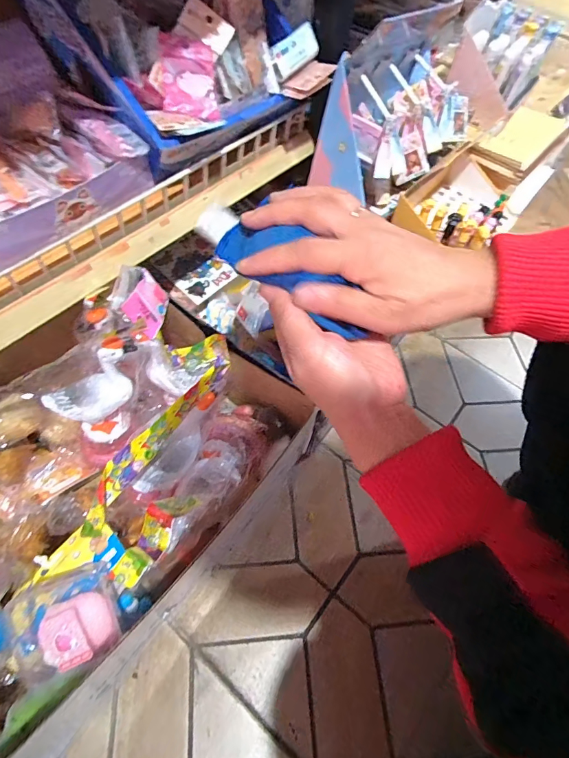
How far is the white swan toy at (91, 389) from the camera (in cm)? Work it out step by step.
Edge pixels: (56, 414), (129, 353)
Real size ≈ 10.7 cm
Apparent size = √((129 - 56)² + (414 - 353)²) = 95 px
Focal length ≈ 400 px
Distance = focal length · real size / apparent size = 400 · 10.7 / 95 = 45.1 cm
